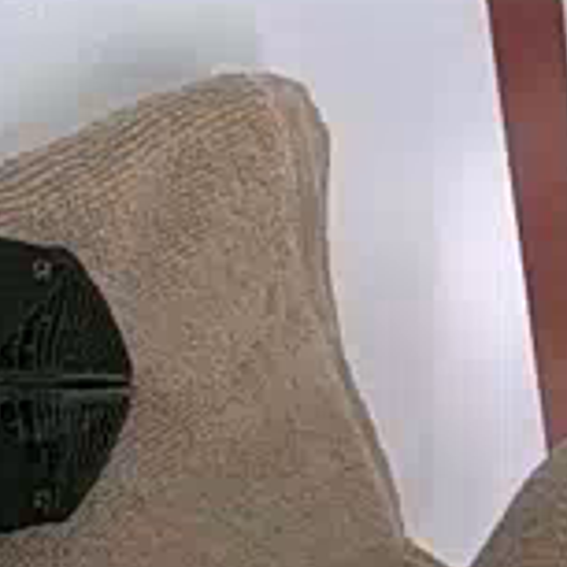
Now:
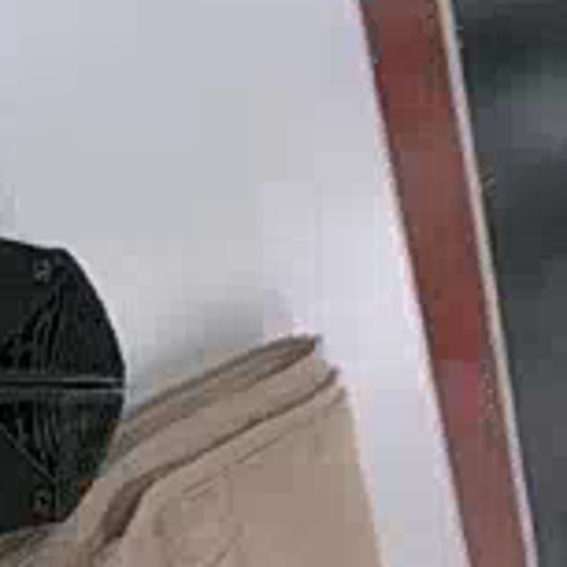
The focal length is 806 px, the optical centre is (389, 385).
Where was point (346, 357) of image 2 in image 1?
[435, 325]
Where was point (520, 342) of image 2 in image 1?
out of view
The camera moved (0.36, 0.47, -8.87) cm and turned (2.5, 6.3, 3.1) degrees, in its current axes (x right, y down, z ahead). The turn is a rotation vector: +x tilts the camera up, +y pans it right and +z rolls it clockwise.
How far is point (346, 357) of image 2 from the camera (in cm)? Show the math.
Match in image 1: (435, 325)
Lens distortion: small
Corrected for the turn = (435, 325) rotated by (-2.5, -6.3, -3.1) degrees = (344, 360)
Shift in y = 360 − 357 = 3 px, too small to triangulate
Estimated depth ≈ 44.5 cm
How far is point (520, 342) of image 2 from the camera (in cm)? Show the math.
Match in image 1: out of view, so can't triangulate
Estimated depth ≈ 358.1 cm
